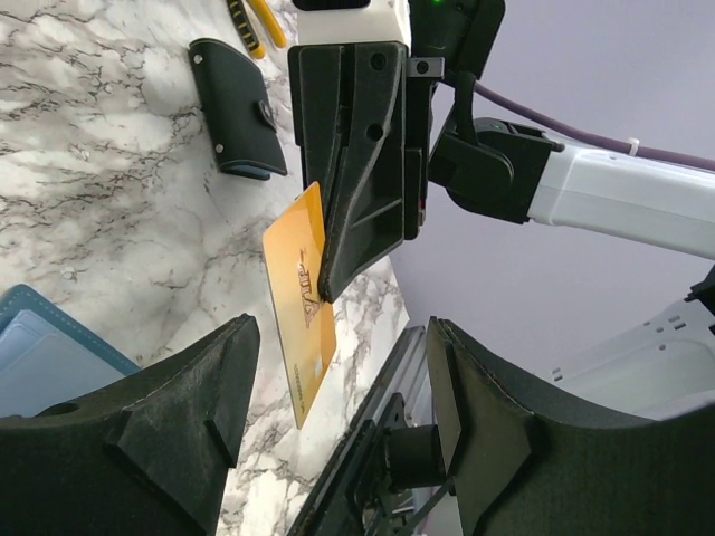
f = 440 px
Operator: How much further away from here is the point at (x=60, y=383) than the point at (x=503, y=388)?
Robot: ~3.8 inches
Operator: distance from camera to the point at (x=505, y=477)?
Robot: ~2.9 inches
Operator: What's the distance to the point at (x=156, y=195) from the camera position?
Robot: ~10.9 inches
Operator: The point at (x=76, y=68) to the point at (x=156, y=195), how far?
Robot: ~3.2 inches
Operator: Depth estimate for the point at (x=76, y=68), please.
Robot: ~9.6 inches
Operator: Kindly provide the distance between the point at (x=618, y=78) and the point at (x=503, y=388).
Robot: ~26.1 inches
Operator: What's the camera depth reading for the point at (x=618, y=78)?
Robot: ~23.1 inches
